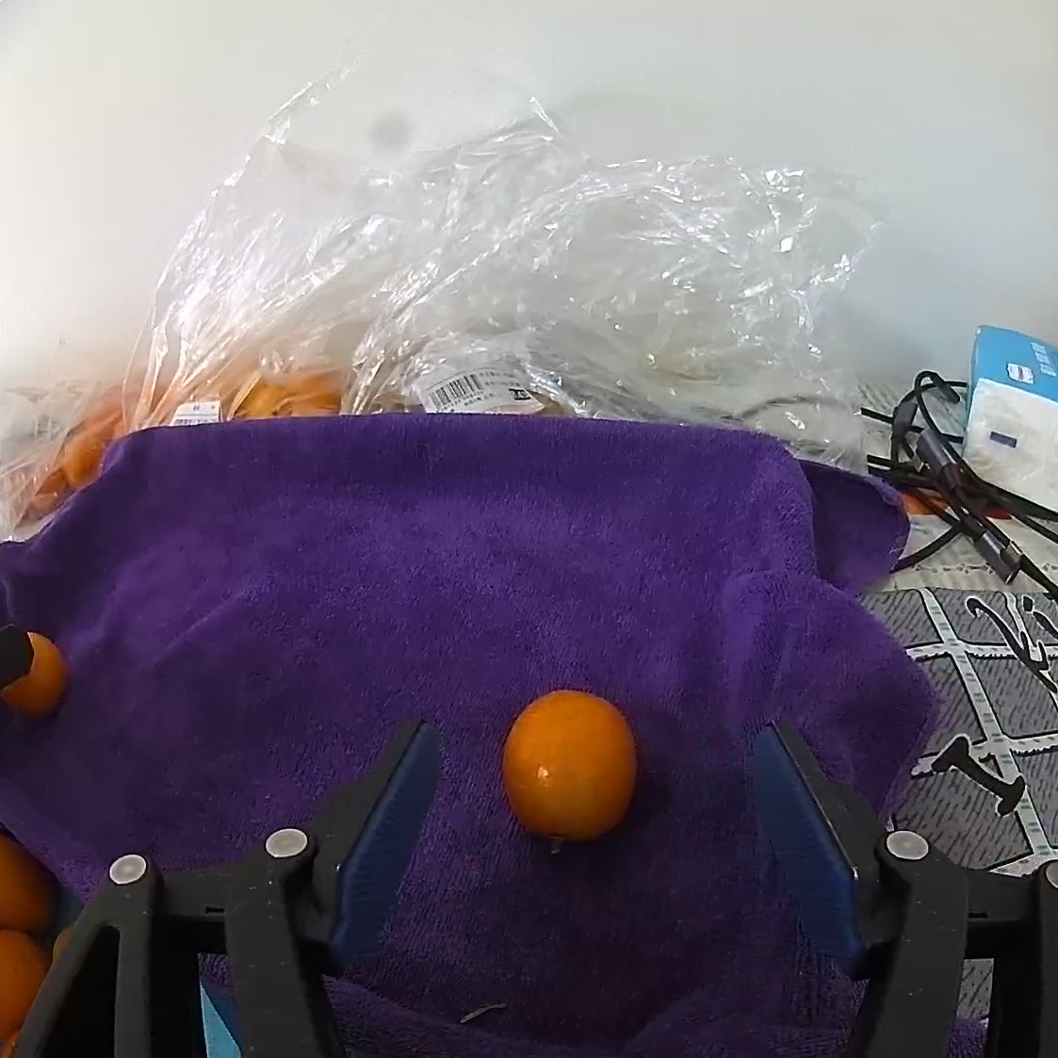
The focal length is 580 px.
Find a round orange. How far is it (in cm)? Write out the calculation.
Pixel: (572, 752)
Endpoints: (503, 759), (635, 770)
Span in the image = √((635 − 503)² + (770 − 759)²) = 132 px
Physical span ≈ 3.0 cm
Distance from the camera = focal length × physical span / span in the image = 580 × 3.0 / 132 = 13.2 cm
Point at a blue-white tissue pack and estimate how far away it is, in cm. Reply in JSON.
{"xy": [1043, 437], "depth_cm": 21.7}
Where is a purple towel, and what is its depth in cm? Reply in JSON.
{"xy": [252, 598], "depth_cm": 19.3}
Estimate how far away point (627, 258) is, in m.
0.254
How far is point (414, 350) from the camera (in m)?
0.262
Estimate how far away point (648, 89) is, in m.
0.245
